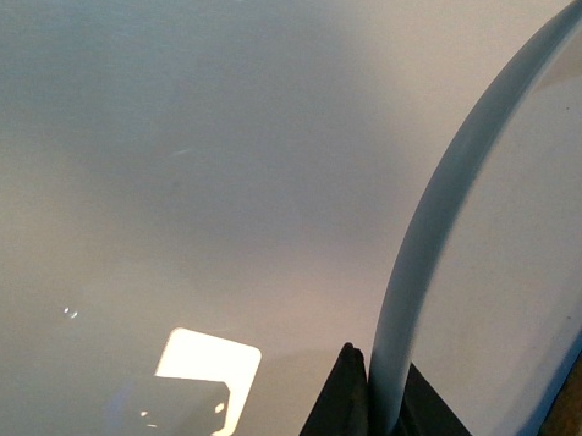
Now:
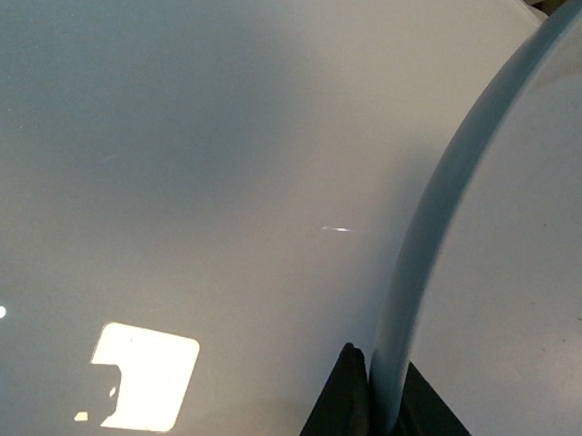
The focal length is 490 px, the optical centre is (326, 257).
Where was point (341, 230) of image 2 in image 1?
hidden
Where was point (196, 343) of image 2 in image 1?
hidden
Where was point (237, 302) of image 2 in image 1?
hidden
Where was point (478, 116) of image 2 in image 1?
on the gripper
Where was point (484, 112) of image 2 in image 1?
on the gripper
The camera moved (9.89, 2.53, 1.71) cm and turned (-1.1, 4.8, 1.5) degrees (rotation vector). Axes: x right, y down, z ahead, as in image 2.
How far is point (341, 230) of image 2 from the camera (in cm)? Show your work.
Match in image 1: hidden, so can't triangulate
Depth ~ 40.5 cm
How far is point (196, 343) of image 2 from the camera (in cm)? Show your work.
Match in image 1: hidden, so can't triangulate
Depth ~ 34.6 cm
